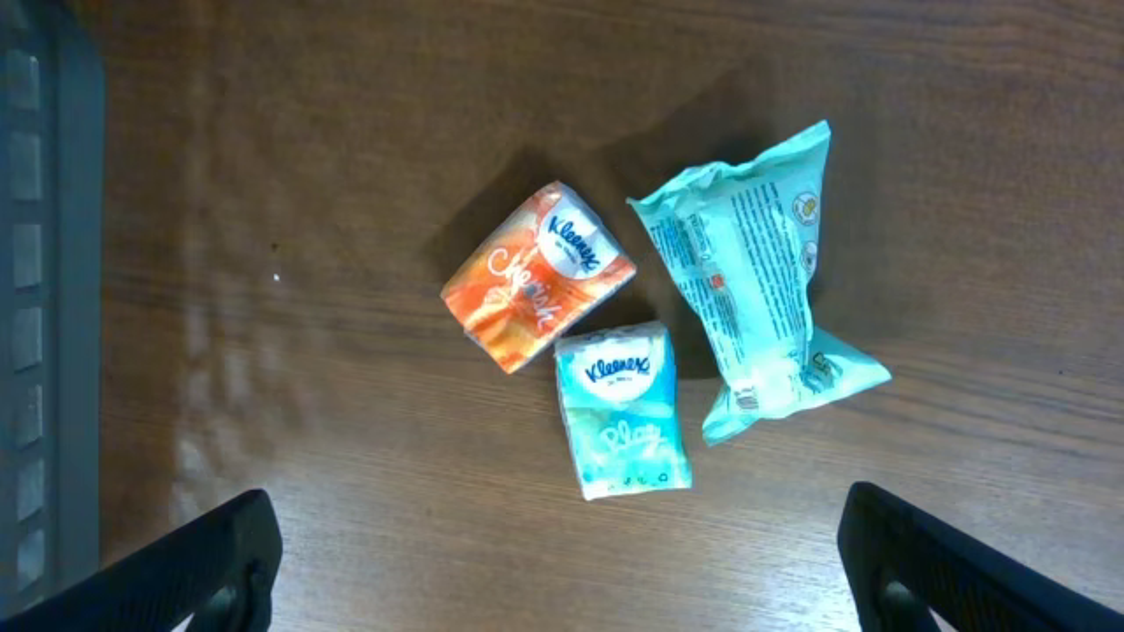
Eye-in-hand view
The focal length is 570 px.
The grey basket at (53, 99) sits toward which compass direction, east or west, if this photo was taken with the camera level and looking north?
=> West.
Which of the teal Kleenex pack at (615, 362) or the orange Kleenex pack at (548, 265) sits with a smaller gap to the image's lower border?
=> The teal Kleenex pack.
